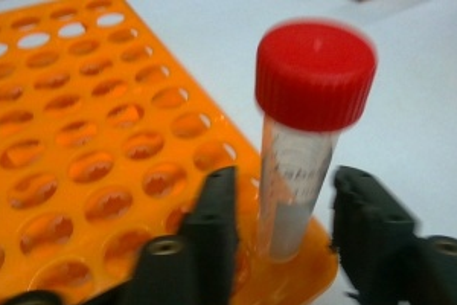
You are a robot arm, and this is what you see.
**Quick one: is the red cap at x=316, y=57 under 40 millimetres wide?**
Yes

